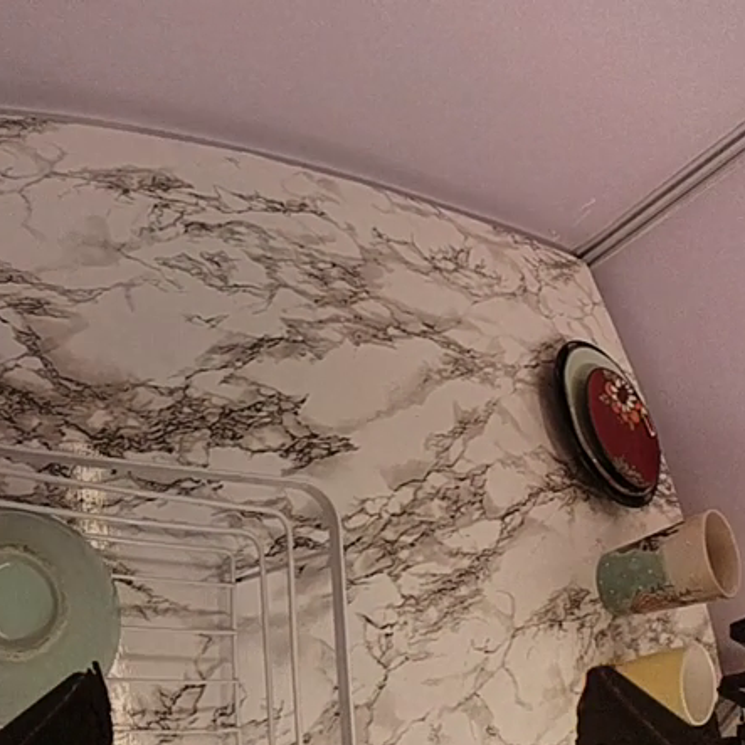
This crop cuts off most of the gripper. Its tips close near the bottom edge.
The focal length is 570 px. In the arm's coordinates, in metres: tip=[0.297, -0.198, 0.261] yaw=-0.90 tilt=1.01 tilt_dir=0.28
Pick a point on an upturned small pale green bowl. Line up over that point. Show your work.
Upturned small pale green bowl: pixel (12, 607)
Spot straight below the gripper: (118, 682)
Error right in the image ≈ -0.064 m
Error up in the image ≈ 0.028 m
Image right, in the arm's axes = (cos(yaw), sin(yaw)) = (cos(-0.90), sin(-0.90)) = (0.622, -0.783)
Image up, in the arm's axes = (-sin(yaw), cos(yaw)) = (0.783, 0.622)
Move = error right × image right + error up × image up = -0.064 × (0.622, -0.783) + 0.028 × (0.783, 0.622) = (-0.018, 0.068) m
New position = tip + move = (0.297, -0.198) + (-0.018, 0.068) = (0.279, -0.130) m
Distance to move = √((-0.018)² + 0.068²) = 0.070 m
Lined up to begin with (within 0.02 m)? 0.070 ≥ 0.02, so no
